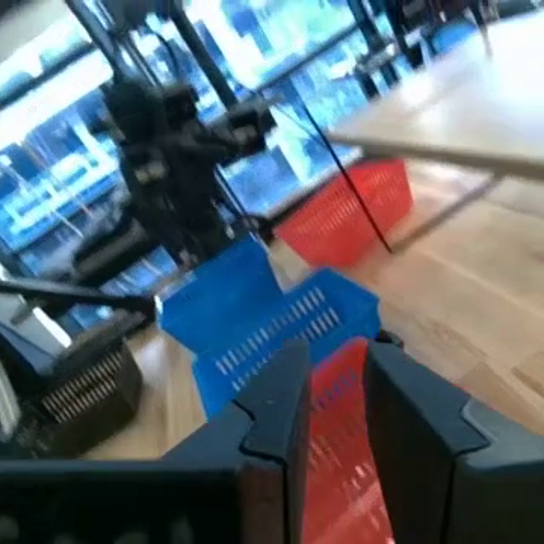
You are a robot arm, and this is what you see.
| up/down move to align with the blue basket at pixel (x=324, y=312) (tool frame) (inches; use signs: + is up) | -5.6 |
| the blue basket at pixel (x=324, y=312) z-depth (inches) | 18.2 |
